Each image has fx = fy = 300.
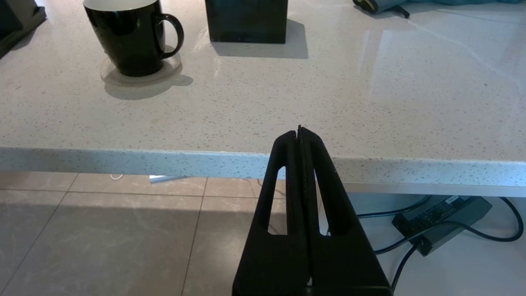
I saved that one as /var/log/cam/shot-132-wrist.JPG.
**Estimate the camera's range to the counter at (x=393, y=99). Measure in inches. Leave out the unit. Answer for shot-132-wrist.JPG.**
14.8

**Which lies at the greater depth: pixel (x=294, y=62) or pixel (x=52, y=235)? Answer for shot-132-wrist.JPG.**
pixel (x=52, y=235)

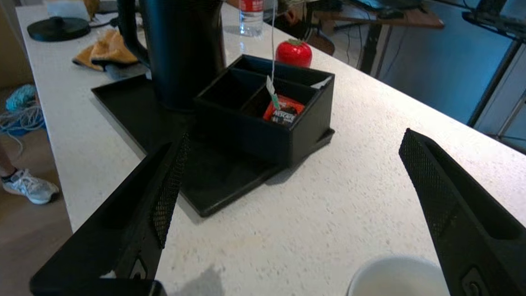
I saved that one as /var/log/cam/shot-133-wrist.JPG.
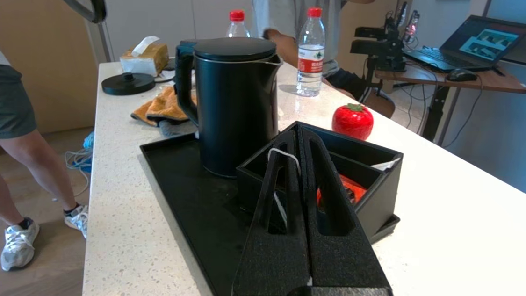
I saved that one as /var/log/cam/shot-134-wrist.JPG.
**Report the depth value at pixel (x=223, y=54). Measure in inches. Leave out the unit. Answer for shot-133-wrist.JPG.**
19.9

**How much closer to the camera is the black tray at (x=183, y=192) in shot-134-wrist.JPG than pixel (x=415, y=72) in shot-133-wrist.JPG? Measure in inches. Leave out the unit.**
44.6

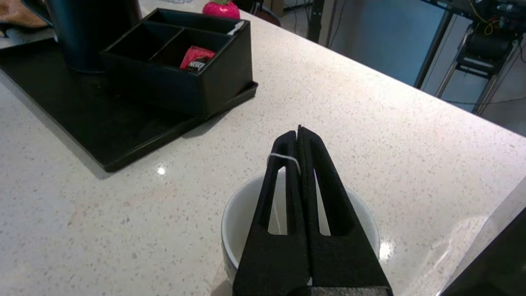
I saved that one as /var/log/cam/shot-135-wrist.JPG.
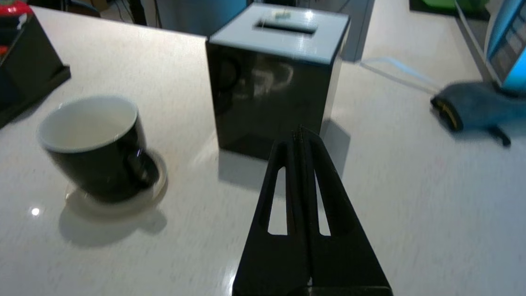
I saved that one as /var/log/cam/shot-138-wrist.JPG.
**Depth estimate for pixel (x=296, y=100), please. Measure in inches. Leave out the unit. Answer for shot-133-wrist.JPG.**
16.5

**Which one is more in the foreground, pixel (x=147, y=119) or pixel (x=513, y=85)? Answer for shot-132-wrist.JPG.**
pixel (x=147, y=119)

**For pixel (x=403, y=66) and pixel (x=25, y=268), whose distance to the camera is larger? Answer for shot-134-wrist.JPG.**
pixel (x=25, y=268)

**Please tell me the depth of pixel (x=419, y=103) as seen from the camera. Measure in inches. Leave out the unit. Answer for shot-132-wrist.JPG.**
14.6

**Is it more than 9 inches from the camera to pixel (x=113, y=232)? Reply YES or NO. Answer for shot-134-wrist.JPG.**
YES

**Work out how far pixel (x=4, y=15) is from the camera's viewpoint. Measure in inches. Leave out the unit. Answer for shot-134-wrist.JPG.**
77.2

